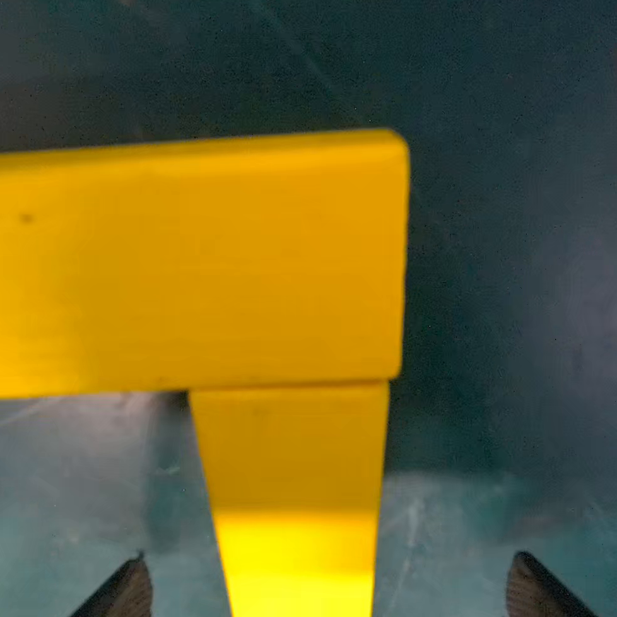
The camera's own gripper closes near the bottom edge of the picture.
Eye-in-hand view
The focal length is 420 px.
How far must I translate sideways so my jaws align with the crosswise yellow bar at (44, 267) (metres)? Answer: Just about 0.034 metres to the left.
